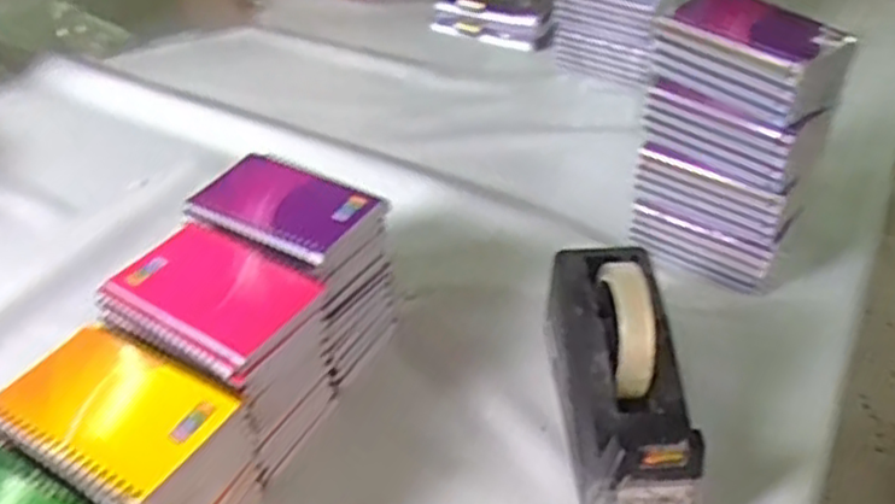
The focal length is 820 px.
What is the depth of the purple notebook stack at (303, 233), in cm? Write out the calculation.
Edges: (245, 156), (393, 328)
Physical size ≈ 18.4 cm
Apparent size = sqrt((393 - 245)^2 + (328 - 156)^2) = 227 px
Depth = focal length * physical size / apparent size = 820 * 18.4 / 227 = 66.5 cm
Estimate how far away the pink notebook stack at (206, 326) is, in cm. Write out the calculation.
Edges: (155, 246), (324, 418)
Physical size ≈ 17.5 cm
Apparent size = sqrt((324 - 155)^2 + (418 - 246)^2) = 241 px
Depth = focal length * physical size / apparent size = 820 * 17.5 / 241 = 59.5 cm
